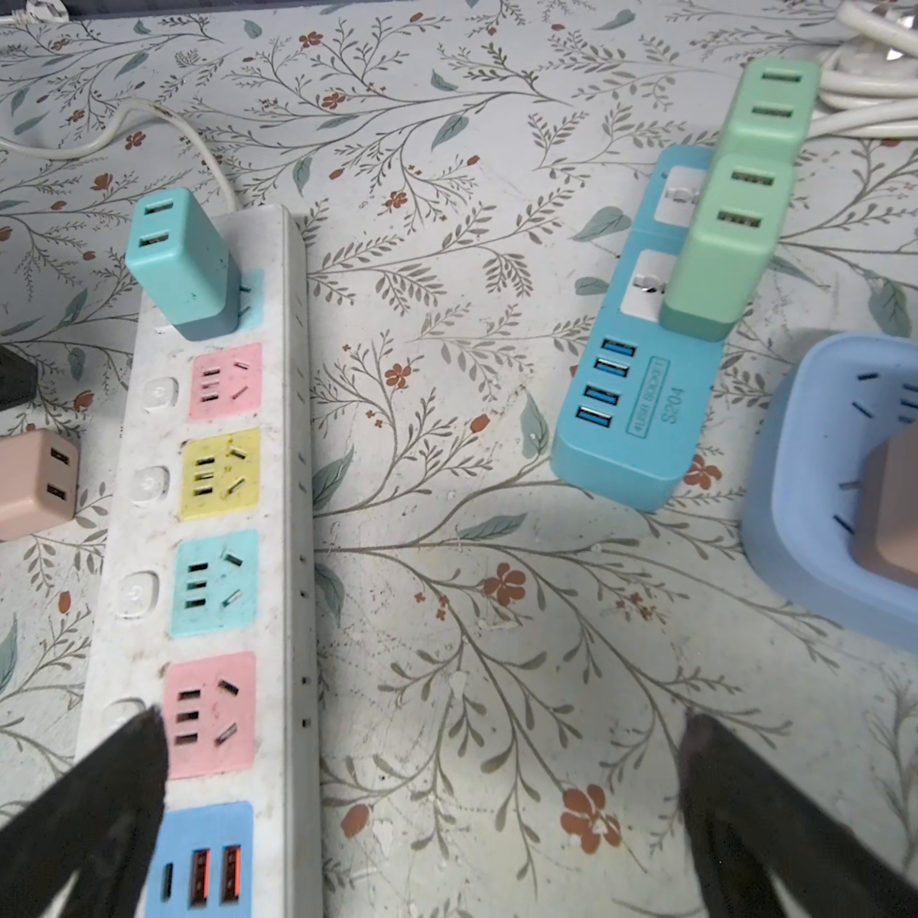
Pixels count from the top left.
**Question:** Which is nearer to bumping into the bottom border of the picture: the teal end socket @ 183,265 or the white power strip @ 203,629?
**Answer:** the white power strip

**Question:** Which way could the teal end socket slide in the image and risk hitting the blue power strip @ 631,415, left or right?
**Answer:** right

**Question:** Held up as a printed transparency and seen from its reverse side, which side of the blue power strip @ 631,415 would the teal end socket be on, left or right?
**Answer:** right

